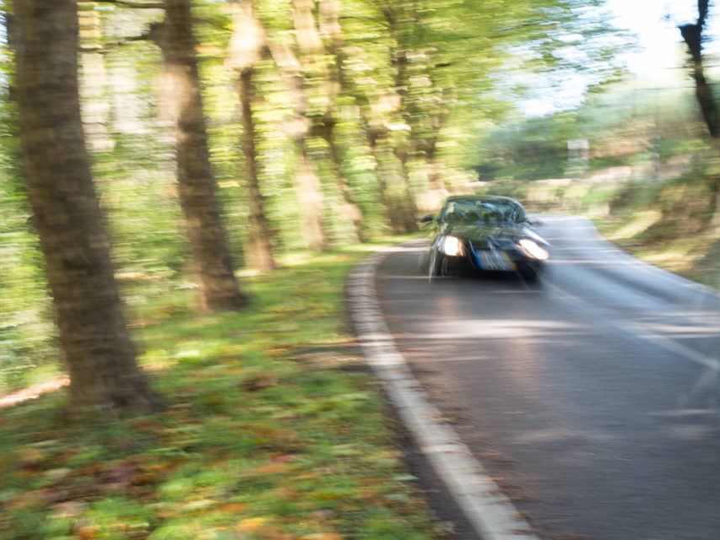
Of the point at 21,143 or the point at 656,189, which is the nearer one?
the point at 21,143

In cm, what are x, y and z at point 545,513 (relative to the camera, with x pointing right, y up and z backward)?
(103, -135, -404)

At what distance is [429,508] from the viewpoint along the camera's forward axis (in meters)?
4.06

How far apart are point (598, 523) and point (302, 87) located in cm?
1746

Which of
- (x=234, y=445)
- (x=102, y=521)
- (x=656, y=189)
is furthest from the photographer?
(x=656, y=189)

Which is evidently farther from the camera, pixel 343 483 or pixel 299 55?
pixel 299 55

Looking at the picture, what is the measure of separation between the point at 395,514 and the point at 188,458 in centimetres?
150

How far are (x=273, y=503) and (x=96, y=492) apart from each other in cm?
109

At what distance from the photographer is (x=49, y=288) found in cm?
536

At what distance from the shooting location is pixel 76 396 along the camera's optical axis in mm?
5406

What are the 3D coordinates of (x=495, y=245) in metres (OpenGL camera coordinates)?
(2.60, 0.46, -13.96)

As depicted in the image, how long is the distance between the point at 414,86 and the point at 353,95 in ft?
9.53

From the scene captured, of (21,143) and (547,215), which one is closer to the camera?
(21,143)

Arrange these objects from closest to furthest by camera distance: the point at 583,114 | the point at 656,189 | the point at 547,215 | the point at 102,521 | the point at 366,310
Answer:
the point at 102,521
the point at 366,310
the point at 656,189
the point at 583,114
the point at 547,215

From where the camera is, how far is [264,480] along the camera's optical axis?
14.1ft

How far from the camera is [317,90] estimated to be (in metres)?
21.7

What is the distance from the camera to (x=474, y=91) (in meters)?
28.7

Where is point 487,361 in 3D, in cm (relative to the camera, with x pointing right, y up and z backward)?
(137, -98, -777)

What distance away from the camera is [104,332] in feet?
17.6

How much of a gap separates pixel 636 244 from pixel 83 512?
76.4 ft

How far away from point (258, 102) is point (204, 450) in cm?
1729

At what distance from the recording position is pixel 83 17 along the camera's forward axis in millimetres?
14211

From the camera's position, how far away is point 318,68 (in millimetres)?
20316
